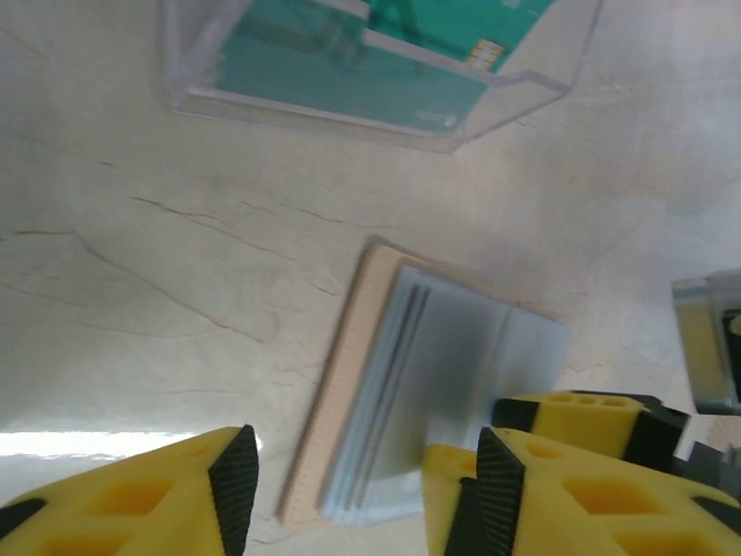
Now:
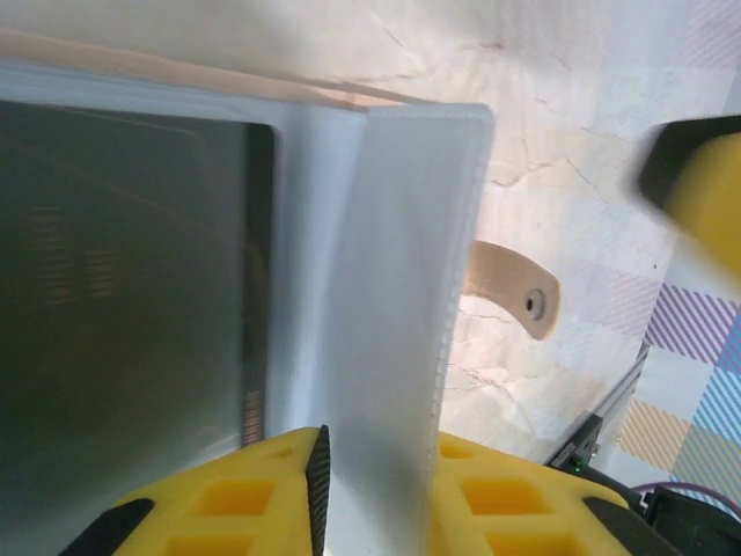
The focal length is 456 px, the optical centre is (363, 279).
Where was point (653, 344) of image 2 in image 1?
out of view
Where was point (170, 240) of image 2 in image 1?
[459, 354]
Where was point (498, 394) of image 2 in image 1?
hidden
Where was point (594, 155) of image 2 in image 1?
[630, 368]
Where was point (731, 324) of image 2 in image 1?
out of view
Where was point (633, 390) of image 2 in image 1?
out of view
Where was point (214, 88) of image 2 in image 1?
[483, 299]
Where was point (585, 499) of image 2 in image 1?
on the gripper
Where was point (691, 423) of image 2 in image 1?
out of view
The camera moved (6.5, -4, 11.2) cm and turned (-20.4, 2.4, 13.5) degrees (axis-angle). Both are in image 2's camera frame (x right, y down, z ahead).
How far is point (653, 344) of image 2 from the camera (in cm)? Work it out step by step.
Same point in image 1: out of view, so can't triangulate
Depth ≈ 62.3 cm
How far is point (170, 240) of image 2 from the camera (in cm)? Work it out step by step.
Same point in image 1: (459, 354)
Lens distortion: small
Without the rotation = (459, 354) rotated by (20.4, -2.4, -13.5) degrees = (436, 169)
Parallax in x = 436 - 170 = 266 px
Pixels from centre = 436 - 363 = 73 px
Depth = (focal length · move right - pixels from centre · move ahead) / parallax = (456 · 6.5 - 73 · 11.2) / 266 = (2964 - 817.6) / 266 = 2146.4 / 266 = 8.1 cm
